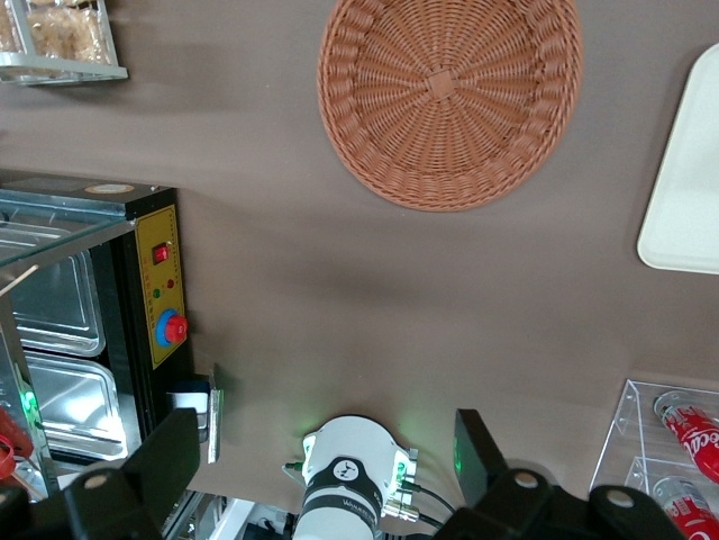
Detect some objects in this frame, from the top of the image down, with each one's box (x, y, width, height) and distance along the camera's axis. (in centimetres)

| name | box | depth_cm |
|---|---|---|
| round wicker basket | [318, 0, 264, 212] | 54.2 |
| white wire rack | [0, 0, 128, 86] | 48.6 |
| plastic wrapped bread | [28, 7, 81, 57] | 55.5 |
| white plastic tray | [638, 45, 81, 228] | 55.5 |
| silver metal tray | [11, 251, 93, 107] | 65.9 |
| silver metal tray | [26, 352, 102, 108] | 69.8 |
| clear plastic organizer | [591, 380, 128, 132] | 68.0 |
| red soda can | [654, 390, 65, 93] | 56.9 |
| red soda can | [653, 477, 66, 63] | 57.9 |

